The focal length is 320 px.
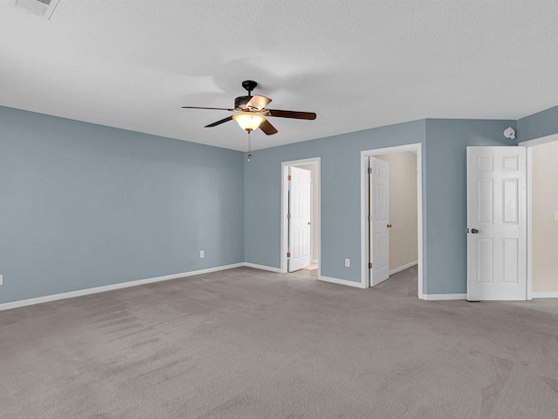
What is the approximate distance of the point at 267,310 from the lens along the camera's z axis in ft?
12.5

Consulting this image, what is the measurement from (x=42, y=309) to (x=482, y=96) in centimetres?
566

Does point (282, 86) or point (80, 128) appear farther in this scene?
point (80, 128)

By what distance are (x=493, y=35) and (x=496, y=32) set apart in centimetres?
4

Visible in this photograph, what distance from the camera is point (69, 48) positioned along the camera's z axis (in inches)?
94.9

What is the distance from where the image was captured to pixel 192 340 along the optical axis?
9.72 feet

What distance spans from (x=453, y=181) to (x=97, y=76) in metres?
4.38

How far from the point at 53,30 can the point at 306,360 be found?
307 centimetres

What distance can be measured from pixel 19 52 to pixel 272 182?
4280mm

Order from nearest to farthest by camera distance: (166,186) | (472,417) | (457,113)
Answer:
(472,417) < (457,113) < (166,186)

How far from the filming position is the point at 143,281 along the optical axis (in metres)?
5.15

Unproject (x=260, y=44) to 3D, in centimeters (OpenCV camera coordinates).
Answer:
(-14, -123, 235)

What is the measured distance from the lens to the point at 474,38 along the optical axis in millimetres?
2284

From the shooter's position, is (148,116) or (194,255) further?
(194,255)

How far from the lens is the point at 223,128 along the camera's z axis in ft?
15.7

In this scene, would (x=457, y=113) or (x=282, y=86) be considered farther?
(x=457, y=113)

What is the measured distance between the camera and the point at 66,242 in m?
4.31

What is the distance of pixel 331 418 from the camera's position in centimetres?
188

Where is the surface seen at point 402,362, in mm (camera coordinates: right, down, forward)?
(989, 1226, 2543)

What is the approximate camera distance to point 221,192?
20.7ft

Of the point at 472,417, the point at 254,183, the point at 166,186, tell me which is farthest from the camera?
the point at 254,183

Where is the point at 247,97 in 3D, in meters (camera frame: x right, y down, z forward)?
(-0.28, -0.98, 2.77)

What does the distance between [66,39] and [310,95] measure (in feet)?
7.21
